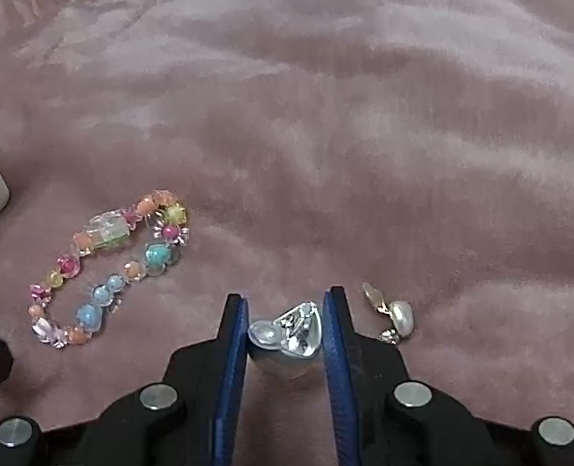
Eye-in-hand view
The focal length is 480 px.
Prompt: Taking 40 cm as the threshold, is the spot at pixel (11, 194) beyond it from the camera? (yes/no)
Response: No.

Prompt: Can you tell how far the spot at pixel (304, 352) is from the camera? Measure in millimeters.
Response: About 119 mm from the camera.

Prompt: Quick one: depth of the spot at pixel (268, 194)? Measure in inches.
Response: It's 7.9 in away.

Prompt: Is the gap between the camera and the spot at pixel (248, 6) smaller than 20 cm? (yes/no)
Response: No.

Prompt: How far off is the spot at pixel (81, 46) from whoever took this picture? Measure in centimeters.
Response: I'd say 34.8 cm.

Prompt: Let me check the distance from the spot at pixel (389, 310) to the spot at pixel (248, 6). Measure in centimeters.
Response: Just about 25.6 cm.

